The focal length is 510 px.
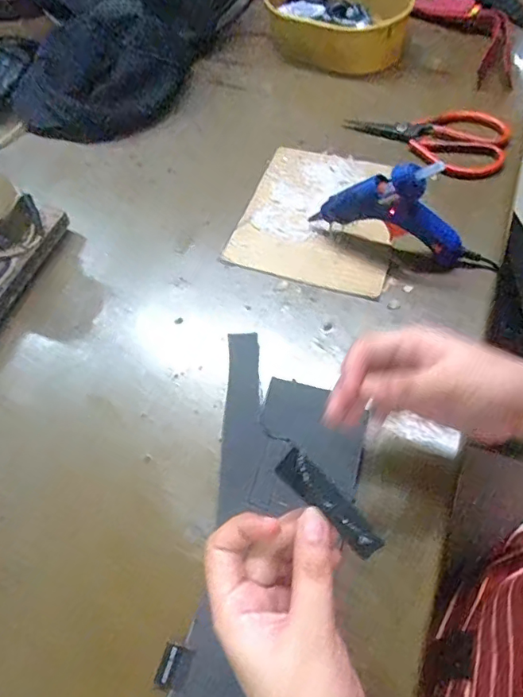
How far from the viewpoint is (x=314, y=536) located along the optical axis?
9.58 inches

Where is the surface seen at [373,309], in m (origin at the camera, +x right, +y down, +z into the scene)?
(0.103, -0.036, 0.459)

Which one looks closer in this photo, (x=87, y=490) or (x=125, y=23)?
(x=87, y=490)

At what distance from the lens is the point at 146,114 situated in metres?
0.60

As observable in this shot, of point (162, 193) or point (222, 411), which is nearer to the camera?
point (222, 411)

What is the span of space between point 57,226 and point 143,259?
9.0 centimetres

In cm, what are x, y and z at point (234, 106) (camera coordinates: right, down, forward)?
(-3.2, -29.2, 61.9)

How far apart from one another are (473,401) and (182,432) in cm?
23.0

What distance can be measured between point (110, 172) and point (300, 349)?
12.47 inches

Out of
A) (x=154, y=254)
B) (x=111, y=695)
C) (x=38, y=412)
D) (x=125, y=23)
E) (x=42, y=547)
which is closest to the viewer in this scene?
(x=111, y=695)

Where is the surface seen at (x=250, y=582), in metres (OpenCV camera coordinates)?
(-0.005, 0.119, 0.256)

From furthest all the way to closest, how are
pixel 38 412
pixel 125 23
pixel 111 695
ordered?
pixel 125 23
pixel 38 412
pixel 111 695

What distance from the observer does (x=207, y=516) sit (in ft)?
1.23

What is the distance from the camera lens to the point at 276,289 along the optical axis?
0.48 metres

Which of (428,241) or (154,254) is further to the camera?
(154,254)

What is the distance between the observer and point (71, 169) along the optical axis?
591 mm

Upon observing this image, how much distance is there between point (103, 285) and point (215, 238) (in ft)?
0.39

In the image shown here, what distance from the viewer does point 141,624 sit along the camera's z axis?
348 millimetres

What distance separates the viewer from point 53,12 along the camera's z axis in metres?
0.63

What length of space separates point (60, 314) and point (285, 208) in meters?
0.24

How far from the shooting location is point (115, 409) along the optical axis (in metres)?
0.44

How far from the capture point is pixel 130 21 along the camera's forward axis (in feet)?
1.99

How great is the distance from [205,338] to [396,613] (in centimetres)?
26.5
